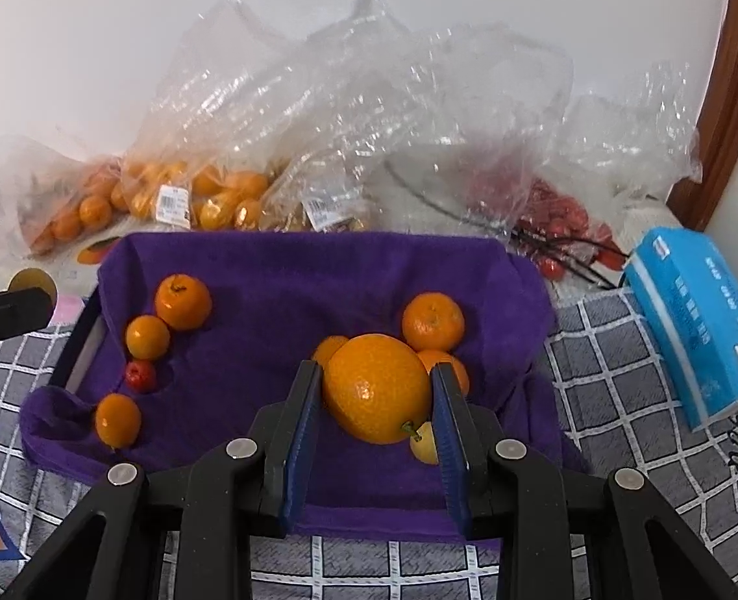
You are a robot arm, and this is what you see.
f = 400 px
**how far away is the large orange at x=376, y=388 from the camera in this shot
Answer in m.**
About 0.105 m.

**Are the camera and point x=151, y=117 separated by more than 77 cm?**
No.

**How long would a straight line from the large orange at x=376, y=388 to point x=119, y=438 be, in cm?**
19.9 cm or so.

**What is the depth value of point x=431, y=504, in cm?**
I'd say 20.3 cm.

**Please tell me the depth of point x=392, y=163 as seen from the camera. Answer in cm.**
I'd say 29.5 cm.

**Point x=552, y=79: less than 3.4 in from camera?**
No.

